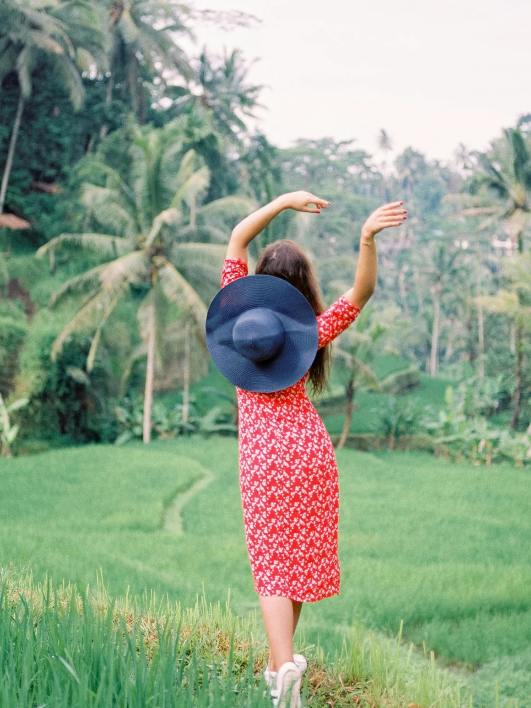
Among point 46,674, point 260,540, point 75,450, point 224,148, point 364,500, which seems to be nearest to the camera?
point 46,674

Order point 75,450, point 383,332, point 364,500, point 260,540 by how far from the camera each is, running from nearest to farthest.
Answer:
1. point 260,540
2. point 364,500
3. point 75,450
4. point 383,332

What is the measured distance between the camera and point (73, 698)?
79.7 inches

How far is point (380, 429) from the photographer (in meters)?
25.2

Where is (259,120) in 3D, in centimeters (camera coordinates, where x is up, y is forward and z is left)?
(877, 3177, 23)

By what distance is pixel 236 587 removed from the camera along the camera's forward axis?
862 cm

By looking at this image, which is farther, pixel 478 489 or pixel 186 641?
pixel 478 489

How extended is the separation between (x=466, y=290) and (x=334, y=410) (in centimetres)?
929

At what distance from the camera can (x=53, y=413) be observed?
22.5 metres

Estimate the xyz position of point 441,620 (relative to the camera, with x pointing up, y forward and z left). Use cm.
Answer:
(-239, 788, -159)

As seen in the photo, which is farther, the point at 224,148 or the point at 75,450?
the point at 224,148

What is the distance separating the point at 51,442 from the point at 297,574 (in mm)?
20551

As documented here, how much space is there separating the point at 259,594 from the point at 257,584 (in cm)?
15

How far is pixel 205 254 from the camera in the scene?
2075 cm

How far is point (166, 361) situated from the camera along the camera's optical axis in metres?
25.5

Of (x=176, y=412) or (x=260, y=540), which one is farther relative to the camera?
(x=176, y=412)

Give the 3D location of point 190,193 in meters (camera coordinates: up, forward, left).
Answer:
(3.76, 19.93, 1.75)

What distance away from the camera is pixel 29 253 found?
25922 millimetres

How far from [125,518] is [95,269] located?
8961 mm

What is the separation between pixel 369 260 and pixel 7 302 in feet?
67.9

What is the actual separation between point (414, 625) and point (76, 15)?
2322 cm

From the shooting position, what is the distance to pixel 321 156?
4630cm

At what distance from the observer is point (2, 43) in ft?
79.9
